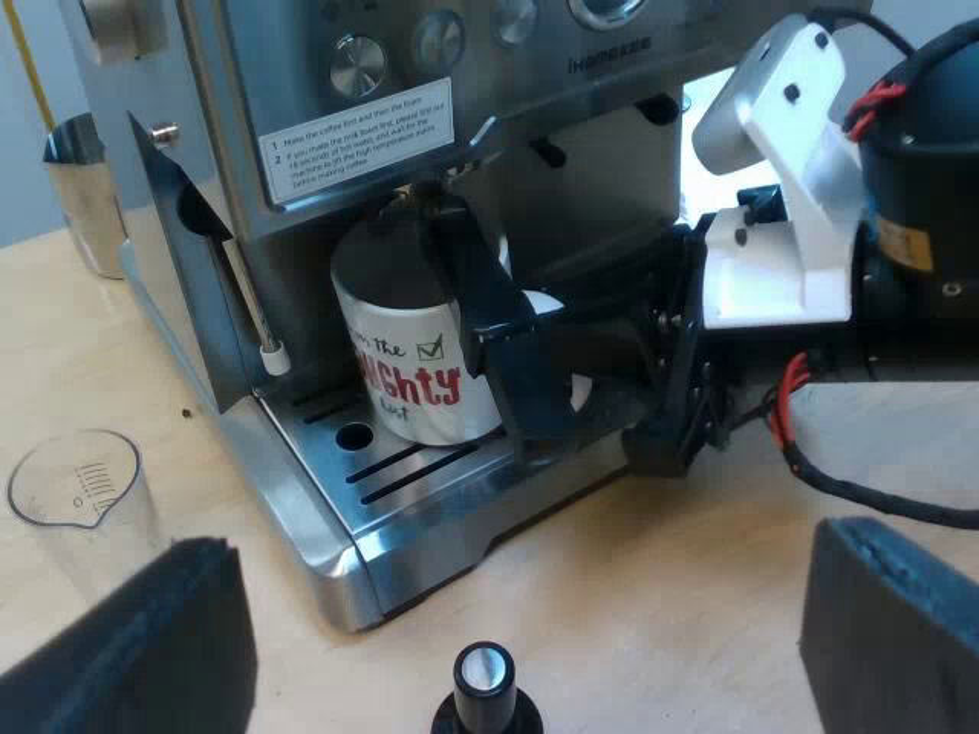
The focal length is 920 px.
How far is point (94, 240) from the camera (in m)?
0.62
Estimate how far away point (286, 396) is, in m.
0.49
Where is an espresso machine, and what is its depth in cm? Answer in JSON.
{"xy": [383, 138], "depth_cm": 30.8}
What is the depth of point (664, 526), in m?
0.50
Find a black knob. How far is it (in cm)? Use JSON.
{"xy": [484, 679], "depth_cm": 36.6}
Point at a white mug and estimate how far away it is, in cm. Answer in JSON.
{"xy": [401, 346], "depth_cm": 41.8}
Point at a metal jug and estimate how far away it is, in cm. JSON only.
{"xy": [78, 191], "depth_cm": 59.9}
